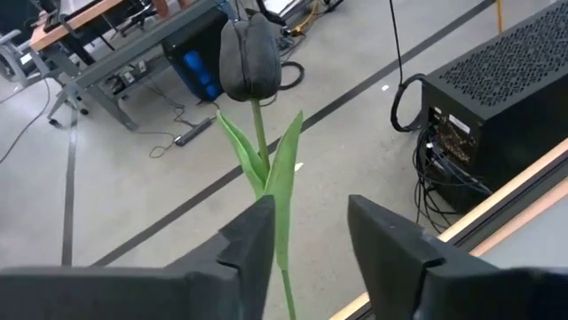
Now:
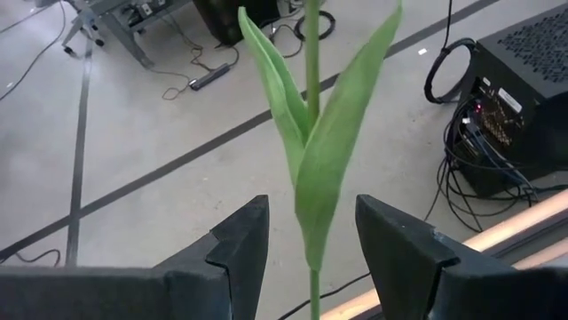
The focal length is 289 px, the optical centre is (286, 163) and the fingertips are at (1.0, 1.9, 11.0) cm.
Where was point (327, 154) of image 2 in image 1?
[278, 192]
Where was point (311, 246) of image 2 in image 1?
[280, 253]
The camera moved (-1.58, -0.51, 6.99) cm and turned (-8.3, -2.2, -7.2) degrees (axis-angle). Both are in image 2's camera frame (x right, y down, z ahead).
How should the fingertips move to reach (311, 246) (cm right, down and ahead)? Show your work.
Same point in image 1: (280, 253)
Lens distortion: small
With the camera's turn undone = (280, 253) rotated by (8.3, 2.2, 7.2) degrees = (283, 208)
Disparity in y = 208 - 246 = -38 px
Pixels from centre = 208 - 163 = 45 px
Depth = (focal length × move down - pixels from centre × move ahead) / disparity = (289 × (-0.51) - 45 × 6.99) / (-38) = (-147.39 - 314.55) / (-38) = -461.94 / (-38) = 12.2 cm
Right of the camera = (x - centre x) × depth / focal length = (311 - 286) × 12.2 / 289 = 1.1 cm
Down from the camera = (y - centre y) × depth / focal length = (246 - 163) × 12.2 / 289 = 3.5 cm
From the fingertips = (right, down, depth) - fingertips = (1.1, 3.5, 12.2) - (1.0, 1.9, 11.0) = (0.1, 1.6, 1.2) cm
Between the fingers? no
